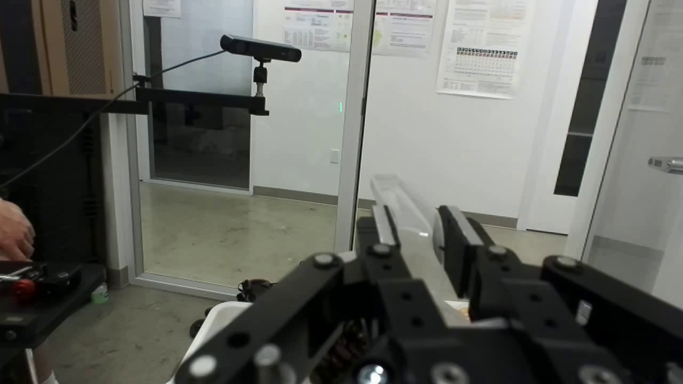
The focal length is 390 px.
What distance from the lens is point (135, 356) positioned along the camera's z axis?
1.45 metres

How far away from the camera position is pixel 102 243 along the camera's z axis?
1887 mm

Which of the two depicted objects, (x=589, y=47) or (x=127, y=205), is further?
(x=589, y=47)

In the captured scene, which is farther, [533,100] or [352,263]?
[533,100]

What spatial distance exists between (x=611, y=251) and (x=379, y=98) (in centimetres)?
203.6

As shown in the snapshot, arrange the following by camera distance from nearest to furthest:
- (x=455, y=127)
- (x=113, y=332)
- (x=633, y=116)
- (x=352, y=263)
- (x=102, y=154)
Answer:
1. (x=352, y=263)
2. (x=633, y=116)
3. (x=113, y=332)
4. (x=102, y=154)
5. (x=455, y=127)

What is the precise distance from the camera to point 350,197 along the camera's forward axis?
5.276ft

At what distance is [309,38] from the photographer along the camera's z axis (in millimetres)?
2741

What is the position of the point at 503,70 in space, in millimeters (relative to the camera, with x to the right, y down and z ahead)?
(1166, -869, 2798)

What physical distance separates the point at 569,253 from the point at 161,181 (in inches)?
118.41

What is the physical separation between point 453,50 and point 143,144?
7.019 ft

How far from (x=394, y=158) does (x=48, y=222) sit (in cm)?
221.3

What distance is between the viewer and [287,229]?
2.62m

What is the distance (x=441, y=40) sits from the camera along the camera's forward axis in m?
2.81

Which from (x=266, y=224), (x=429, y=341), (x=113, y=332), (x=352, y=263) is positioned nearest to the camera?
(x=429, y=341)

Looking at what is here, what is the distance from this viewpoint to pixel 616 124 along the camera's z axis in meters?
1.29

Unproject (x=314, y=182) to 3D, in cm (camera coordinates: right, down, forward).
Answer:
(-20.0, -7.1, 297.0)

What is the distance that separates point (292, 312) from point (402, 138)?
2991 millimetres

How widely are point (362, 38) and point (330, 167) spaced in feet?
4.89

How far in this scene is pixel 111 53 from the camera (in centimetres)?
185.9

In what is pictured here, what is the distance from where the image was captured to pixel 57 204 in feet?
5.41

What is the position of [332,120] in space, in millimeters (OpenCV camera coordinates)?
(-60, -522, 2842)

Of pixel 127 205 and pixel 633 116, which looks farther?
pixel 127 205
